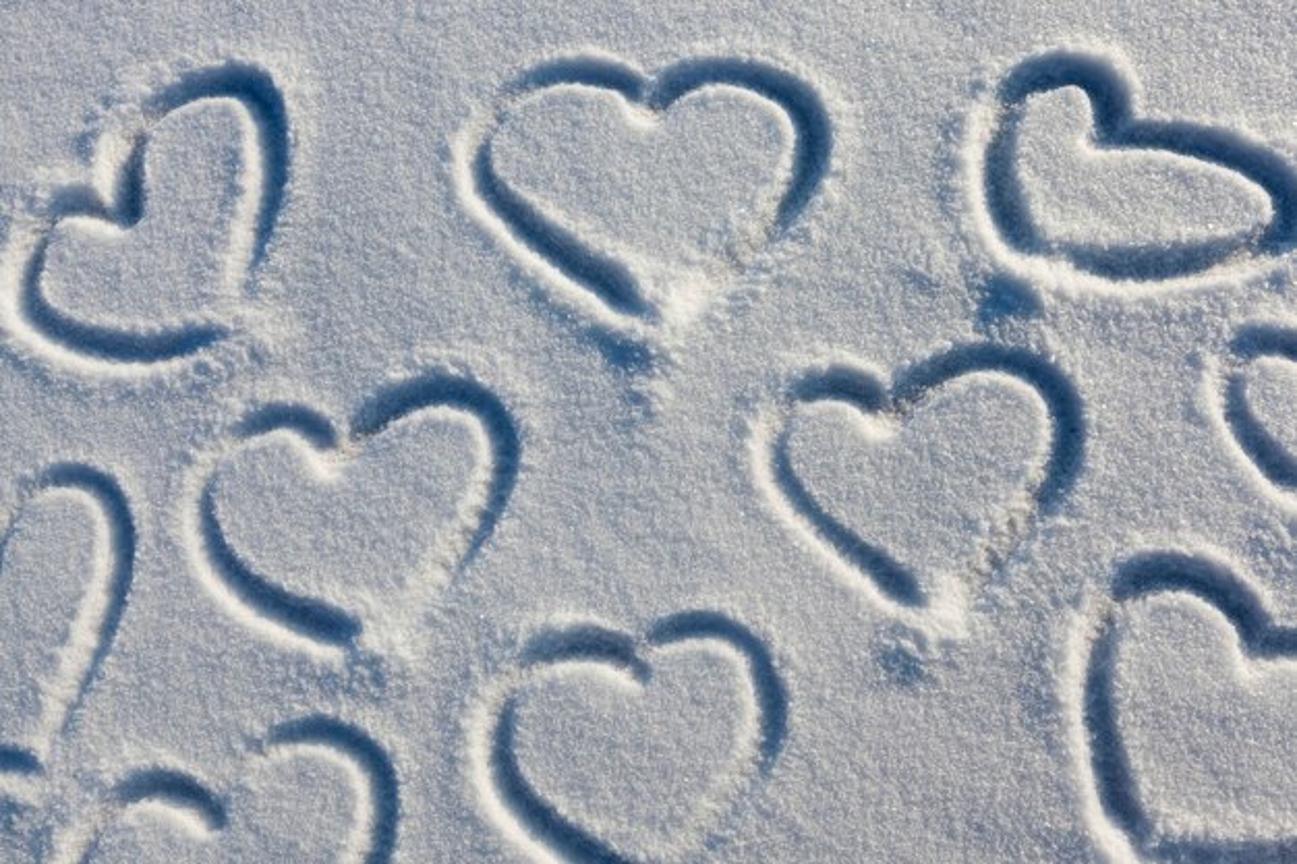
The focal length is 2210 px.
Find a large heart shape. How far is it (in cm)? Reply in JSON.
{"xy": [645, 177], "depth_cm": 97.1}
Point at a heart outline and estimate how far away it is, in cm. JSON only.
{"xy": [651, 96], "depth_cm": 98.5}
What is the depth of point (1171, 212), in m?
0.935
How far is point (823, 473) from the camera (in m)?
0.926
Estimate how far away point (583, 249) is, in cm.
96.4
